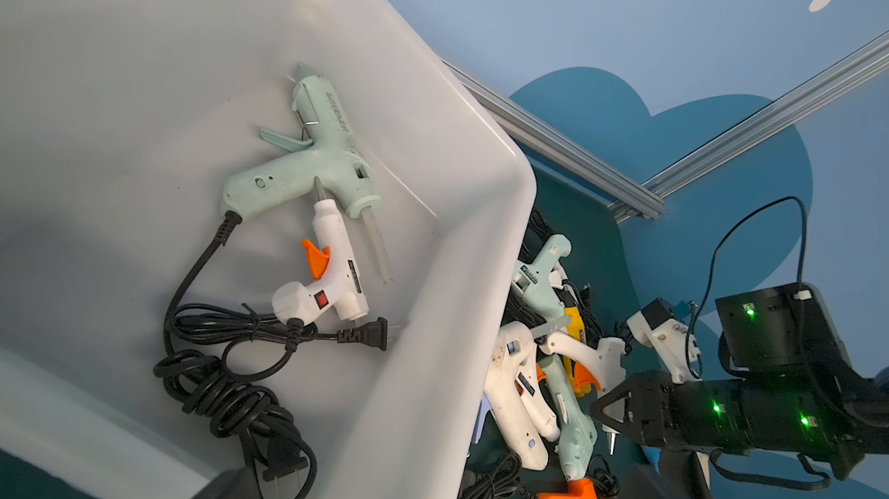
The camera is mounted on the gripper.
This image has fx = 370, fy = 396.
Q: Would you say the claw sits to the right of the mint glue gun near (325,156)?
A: Yes.
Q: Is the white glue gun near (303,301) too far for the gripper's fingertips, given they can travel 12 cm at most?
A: Yes.
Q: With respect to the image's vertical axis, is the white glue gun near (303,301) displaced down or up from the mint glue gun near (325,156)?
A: down
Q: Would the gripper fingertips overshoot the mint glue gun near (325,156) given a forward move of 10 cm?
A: No.
